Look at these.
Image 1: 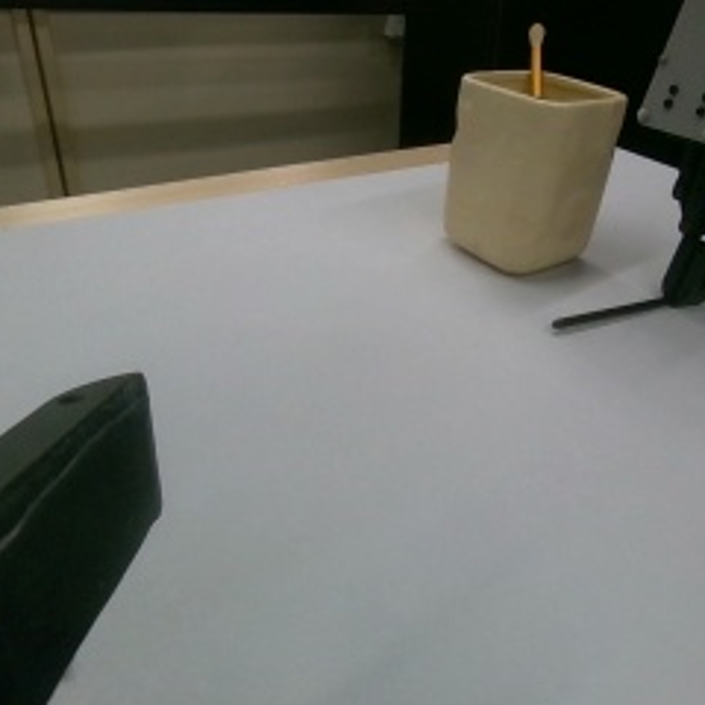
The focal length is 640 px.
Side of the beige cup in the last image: right.
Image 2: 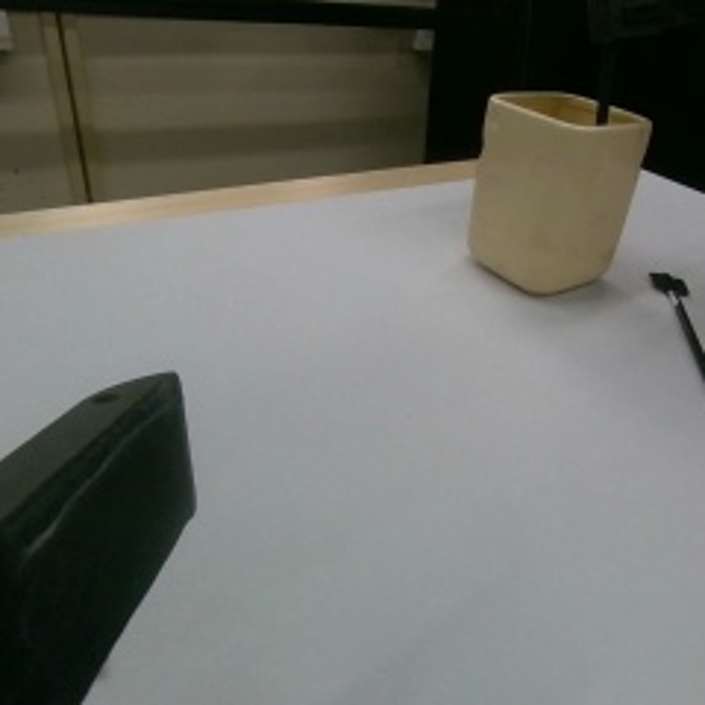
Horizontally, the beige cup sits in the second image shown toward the right.
